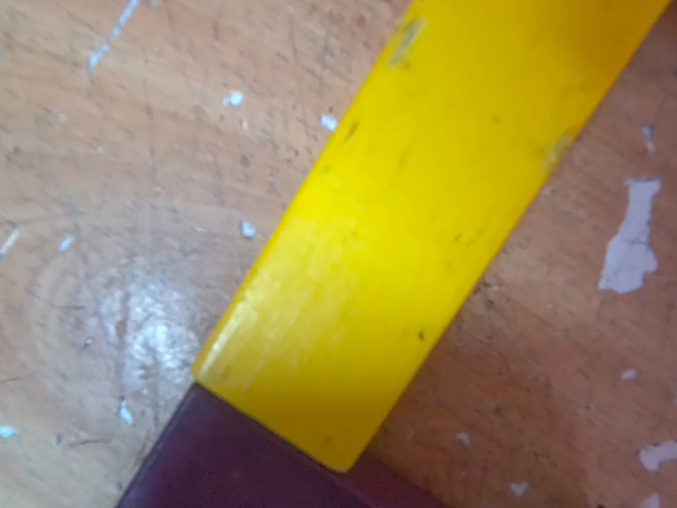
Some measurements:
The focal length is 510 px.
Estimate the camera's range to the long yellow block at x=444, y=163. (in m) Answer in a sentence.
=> Seen from the camera, the long yellow block at x=444, y=163 lies at a depth of 0.076 meters.
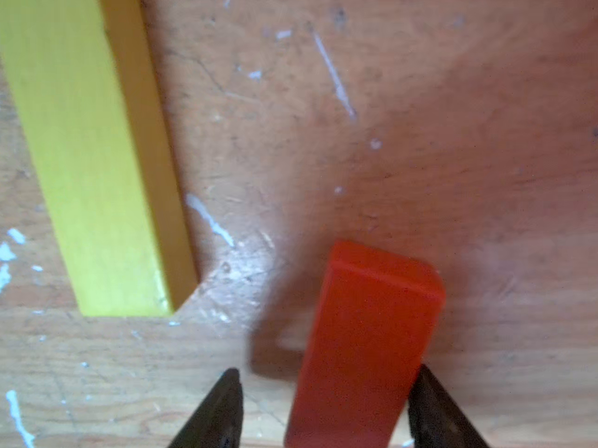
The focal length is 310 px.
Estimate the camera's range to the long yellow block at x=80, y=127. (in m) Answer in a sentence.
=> Seen from the camera, the long yellow block at x=80, y=127 lies at a depth of 0.081 meters.
